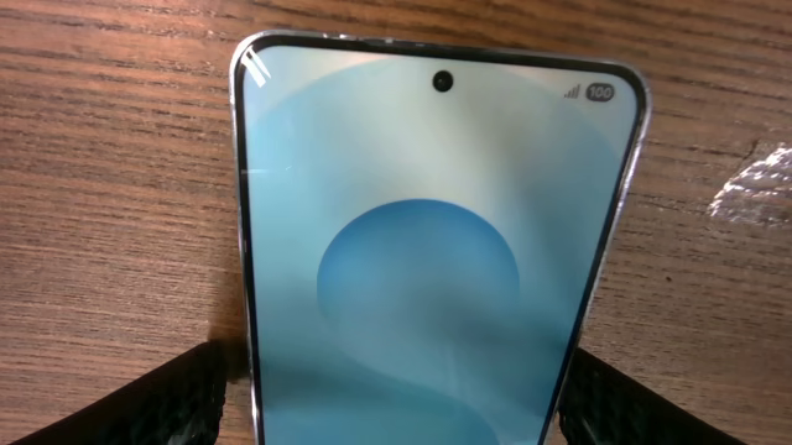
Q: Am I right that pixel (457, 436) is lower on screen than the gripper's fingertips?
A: yes
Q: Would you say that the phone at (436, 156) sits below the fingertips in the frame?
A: no
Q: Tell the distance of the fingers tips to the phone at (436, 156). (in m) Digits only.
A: 0.052
